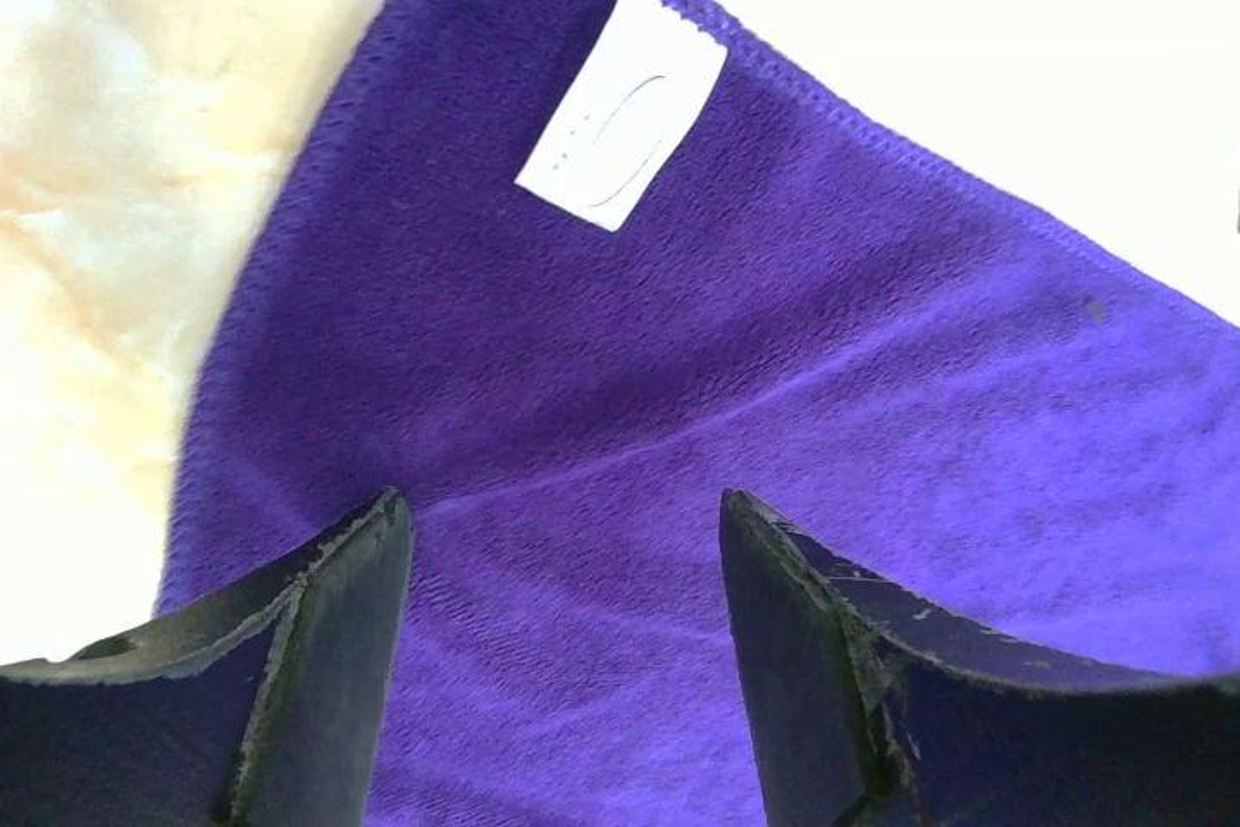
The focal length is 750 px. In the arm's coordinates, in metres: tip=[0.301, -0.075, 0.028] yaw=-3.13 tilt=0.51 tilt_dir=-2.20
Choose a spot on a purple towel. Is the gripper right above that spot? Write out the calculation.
Purple towel: at (843, 340)
Spot straight below the gripper: (540, 471)
Error right in the image ≈ 0.074 m
Error up in the image ≈ 0.022 m
Image right, in the arm's axes = (cos(yaw), sin(yaw)) = (cos(-3.13), sin(-3.13)) = (-1.000, -0.012)
Image up, in the arm's axes = (-sin(yaw), cos(yaw)) = (0.012, -1.000)
Move = error right × image right + error up × image up = 0.074 × (-1.000, -0.012) + 0.022 × (0.012, -1.000) = (-0.074, -0.023) m
Goal = tip + move = (0.301, -0.075) + (-0.074, -0.023) = (0.227, -0.098) m
Length of the move = √((-0.074)² + (-0.023)²) = 0.077 m
Lined up (within 0.02 m)? 0.077 ≥ 0.02, so no
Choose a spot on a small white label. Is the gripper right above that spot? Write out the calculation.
Small white label: at (639, 90)
Spot straight below the gripper: (540, 471)
Error right in the image ≈ 0.018 m
Error up in the image ≈ 0.076 m
Image right, in the arm's axes = (cos(yaw), sin(yaw)) = (cos(-3.13), sin(-3.13)) = (-1.000, -0.012)
Image up, in the arm's axes = (-sin(yaw), cos(yaw)) = (0.012, -1.000)
Move = error right × image right + error up × image up = 0.018 × (-1.000, -0.012) + 0.076 × (0.012, -1.000) = (-0.017, -0.076) m
Goal = tip + move = (0.301, -0.075) + (-0.017, -0.076) = (0.284, -0.151) m
Length of the move = √((-0.017)² + (-0.076)²) = 0.078 m
Lined up (within 0.02 m)? 0.078 ≥ 0.02, so no
